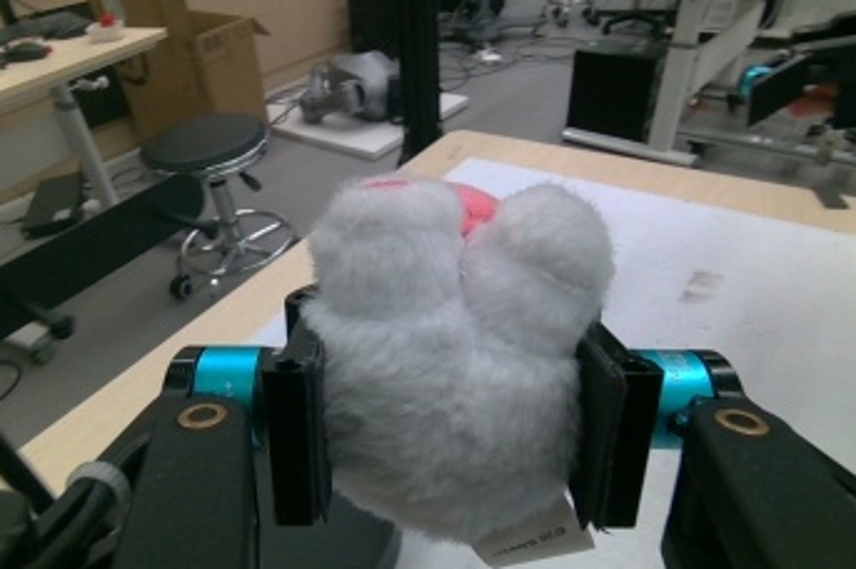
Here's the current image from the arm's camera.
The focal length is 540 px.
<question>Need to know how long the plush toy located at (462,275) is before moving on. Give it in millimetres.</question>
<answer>61 millimetres.</answer>
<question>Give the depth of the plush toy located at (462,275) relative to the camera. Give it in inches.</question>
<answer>3.4 inches.</answer>
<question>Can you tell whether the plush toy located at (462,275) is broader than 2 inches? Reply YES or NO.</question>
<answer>NO.</answer>
